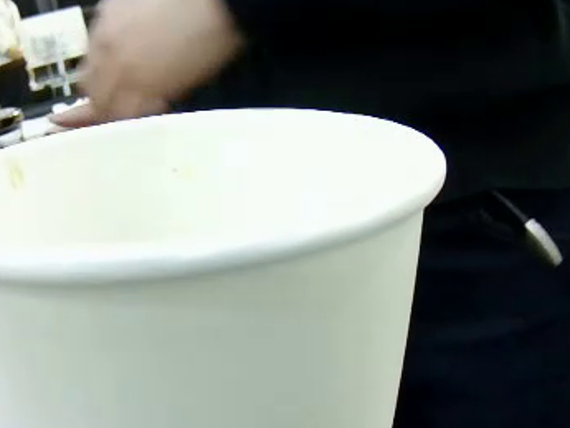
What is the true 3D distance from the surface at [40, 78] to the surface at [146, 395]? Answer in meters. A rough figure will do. The 3D distance between the surface at [40, 78] and the surface at [146, 395] comes to 4.84 meters.
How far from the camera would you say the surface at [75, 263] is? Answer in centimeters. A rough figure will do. Relative to the camera, the surface at [75, 263] sits at a depth of 6 centimeters.
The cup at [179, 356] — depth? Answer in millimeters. Measured from the camera, the cup at [179, 356] is 64 millimeters away.
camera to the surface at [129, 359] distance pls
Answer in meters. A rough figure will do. The z-distance from the camera to the surface at [129, 359] is 0.06 meters.
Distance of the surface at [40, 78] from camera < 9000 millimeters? Yep.
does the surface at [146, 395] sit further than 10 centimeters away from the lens Nope.
